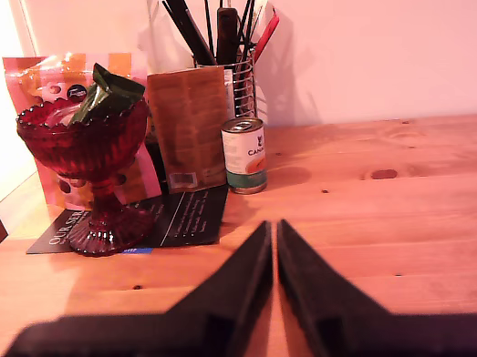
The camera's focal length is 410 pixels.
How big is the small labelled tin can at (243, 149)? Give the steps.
Real size ≈ 9.9 cm
Edge pixels: (241, 118), (247, 193)
Apparent size = √((247 − 241)² + (193 − 118)²) = 75 px
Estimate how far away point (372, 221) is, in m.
0.459
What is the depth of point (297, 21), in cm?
67.5
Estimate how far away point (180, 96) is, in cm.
46.5
